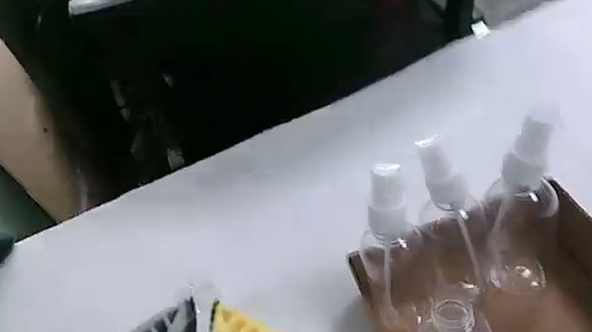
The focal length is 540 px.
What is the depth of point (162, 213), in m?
0.59
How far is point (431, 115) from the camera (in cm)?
54.3
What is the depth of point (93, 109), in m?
1.74
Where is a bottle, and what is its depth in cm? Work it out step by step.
Pixel: (523, 202)
Edges: (486, 202), (557, 202)
Apparent size = 557 - 486 = 71 px
Actual size: about 4.3 cm
Distance = focal length * actual size / apparent size = 540 * 4.3 / 71 = 32.7 cm
